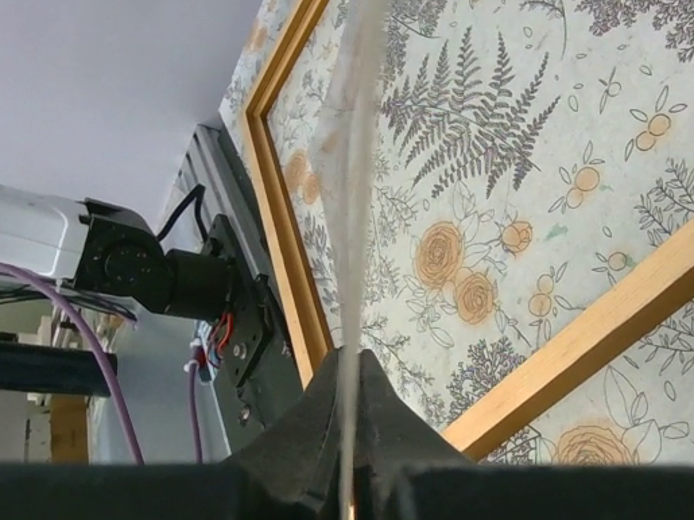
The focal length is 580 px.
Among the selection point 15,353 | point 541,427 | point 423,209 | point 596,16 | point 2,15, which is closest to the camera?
point 541,427

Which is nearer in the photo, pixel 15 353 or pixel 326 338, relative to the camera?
pixel 326 338

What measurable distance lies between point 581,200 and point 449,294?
90 mm

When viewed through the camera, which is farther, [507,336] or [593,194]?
[507,336]

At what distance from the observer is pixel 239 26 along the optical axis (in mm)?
732

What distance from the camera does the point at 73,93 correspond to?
0.711m

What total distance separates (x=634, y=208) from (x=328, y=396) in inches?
7.53

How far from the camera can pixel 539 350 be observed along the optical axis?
0.800ft

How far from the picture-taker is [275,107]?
57.6 cm

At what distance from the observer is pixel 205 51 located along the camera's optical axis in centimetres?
73.6

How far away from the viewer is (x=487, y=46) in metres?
0.340

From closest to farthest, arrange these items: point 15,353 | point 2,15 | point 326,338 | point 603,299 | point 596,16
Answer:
point 603,299
point 596,16
point 326,338
point 2,15
point 15,353

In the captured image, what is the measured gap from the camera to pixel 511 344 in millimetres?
282

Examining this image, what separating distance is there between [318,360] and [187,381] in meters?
0.272

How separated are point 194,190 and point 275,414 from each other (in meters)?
0.352

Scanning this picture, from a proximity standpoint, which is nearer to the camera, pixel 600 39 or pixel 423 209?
pixel 600 39

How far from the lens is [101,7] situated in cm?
67.0

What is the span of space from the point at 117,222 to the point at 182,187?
31.1 cm

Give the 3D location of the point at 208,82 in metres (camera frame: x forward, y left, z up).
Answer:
(0.759, 0.178, 0.226)

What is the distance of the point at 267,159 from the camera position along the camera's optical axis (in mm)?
550

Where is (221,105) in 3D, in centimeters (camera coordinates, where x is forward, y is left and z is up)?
(71.2, 15.1, 18.5)

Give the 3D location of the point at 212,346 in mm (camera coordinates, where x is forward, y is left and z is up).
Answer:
(572, 133, -86)

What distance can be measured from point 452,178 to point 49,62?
559 mm
